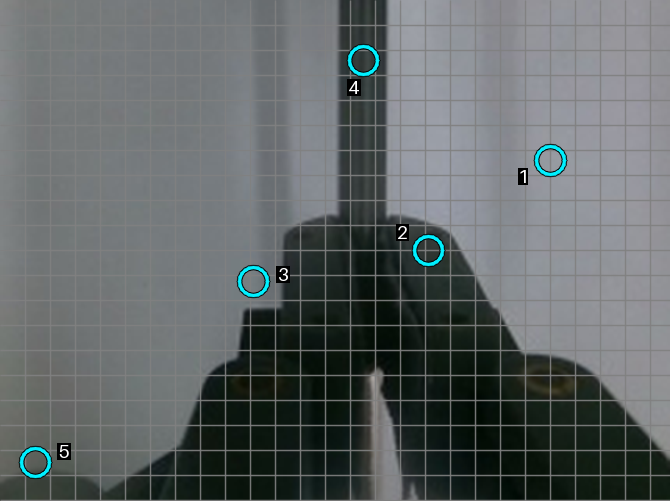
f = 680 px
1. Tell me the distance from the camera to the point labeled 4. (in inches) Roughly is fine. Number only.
4
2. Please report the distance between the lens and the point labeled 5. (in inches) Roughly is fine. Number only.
6
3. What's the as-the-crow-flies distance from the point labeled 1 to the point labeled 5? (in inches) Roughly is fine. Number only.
6
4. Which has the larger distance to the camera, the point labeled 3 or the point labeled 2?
point labeled 3
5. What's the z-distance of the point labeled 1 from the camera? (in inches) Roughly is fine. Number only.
6
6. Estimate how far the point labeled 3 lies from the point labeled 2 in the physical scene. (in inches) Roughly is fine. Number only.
3
